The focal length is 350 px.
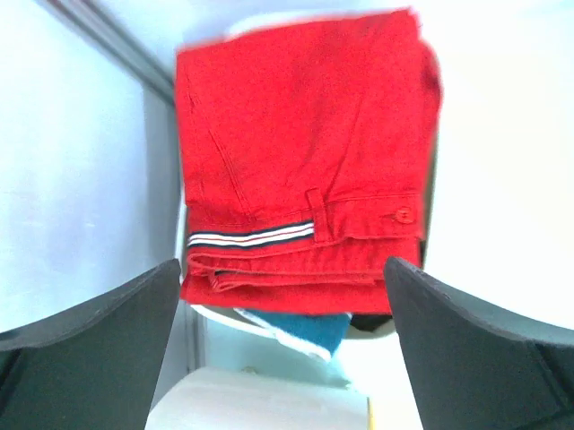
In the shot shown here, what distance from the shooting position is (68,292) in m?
0.318

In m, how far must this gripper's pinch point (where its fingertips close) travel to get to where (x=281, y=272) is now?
0.169

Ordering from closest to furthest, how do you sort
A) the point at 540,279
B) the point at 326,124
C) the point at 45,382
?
the point at 45,382 < the point at 326,124 < the point at 540,279

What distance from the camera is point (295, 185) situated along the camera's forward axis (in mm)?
339

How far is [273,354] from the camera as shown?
0.452 metres

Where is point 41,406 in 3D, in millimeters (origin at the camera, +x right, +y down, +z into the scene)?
(-47, 35, 65)

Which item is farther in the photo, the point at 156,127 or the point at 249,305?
the point at 156,127

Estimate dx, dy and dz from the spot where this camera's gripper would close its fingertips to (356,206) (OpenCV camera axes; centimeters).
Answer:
(6.1, -2.8, 17.2)

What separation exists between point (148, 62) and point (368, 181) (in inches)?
13.48

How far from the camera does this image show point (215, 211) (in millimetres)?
347

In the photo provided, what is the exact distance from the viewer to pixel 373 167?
12.73 inches

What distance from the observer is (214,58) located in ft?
1.204

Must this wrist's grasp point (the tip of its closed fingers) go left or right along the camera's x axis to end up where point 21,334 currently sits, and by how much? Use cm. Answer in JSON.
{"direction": "left", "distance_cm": 5.4}

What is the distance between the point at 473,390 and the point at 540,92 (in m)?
0.472

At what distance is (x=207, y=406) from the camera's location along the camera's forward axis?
27.0cm

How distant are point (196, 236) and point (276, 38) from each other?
0.707ft

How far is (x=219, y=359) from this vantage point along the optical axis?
0.466 meters

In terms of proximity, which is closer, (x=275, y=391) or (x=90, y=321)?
(x=90, y=321)

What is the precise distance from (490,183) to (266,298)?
0.305 meters

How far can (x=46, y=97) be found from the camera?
0.313 metres

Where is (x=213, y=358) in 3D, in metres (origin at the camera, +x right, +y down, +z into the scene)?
(-0.106, 0.189, 0.468)

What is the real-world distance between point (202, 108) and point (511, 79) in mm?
376

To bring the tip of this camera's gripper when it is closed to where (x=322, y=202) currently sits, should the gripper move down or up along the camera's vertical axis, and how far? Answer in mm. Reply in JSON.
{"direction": "up", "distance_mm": 32}

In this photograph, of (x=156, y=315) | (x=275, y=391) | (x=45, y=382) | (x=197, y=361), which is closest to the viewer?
(x=45, y=382)

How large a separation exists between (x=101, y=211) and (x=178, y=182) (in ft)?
0.597

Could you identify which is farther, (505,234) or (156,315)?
(505,234)

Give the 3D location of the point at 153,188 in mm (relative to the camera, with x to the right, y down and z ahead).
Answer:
(-188, -40, 477)
